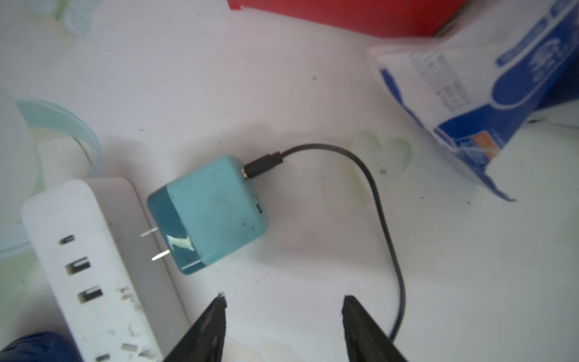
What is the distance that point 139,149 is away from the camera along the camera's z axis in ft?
0.391

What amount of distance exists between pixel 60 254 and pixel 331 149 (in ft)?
0.482

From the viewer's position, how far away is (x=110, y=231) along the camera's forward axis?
0.335 ft

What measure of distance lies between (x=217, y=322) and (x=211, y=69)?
118mm

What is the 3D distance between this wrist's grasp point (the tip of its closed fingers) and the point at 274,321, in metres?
0.039

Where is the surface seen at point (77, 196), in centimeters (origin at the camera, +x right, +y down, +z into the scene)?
(-10.1, 0.3, 9.9)

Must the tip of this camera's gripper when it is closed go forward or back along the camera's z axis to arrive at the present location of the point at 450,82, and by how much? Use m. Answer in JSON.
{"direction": "back", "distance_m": 0.022}

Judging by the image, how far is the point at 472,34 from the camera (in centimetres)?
6.6

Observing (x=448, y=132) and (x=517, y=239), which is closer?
(x=448, y=132)

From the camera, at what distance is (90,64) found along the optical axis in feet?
0.383

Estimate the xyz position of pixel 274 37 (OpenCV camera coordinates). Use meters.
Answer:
(-0.005, -0.077, 0.111)

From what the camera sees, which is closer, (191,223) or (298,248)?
(191,223)

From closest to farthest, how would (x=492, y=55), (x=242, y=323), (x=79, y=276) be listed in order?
(x=492, y=55) < (x=79, y=276) < (x=242, y=323)

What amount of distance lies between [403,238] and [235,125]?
4.50 inches

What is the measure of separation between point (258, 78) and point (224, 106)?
2.4cm

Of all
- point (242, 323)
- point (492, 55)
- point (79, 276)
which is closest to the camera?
point (492, 55)

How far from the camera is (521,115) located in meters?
0.078

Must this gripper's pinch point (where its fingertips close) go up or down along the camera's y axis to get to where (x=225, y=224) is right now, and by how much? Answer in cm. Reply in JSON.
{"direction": "up", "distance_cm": 3.6}

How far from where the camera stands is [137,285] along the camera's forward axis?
0.105 m

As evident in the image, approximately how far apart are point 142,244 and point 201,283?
0.131 ft

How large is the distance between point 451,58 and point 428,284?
0.360ft

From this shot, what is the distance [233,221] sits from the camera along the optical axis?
0.302 ft

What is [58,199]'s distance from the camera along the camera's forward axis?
98mm

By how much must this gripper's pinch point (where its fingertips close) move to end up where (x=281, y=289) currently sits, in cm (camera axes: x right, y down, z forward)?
(-0.2, 0.6, 2.7)

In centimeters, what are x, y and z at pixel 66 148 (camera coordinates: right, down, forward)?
(-13.0, -2.3, 12.1)

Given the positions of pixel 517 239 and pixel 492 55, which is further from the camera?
pixel 517 239

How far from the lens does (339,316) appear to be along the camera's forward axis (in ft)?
0.401
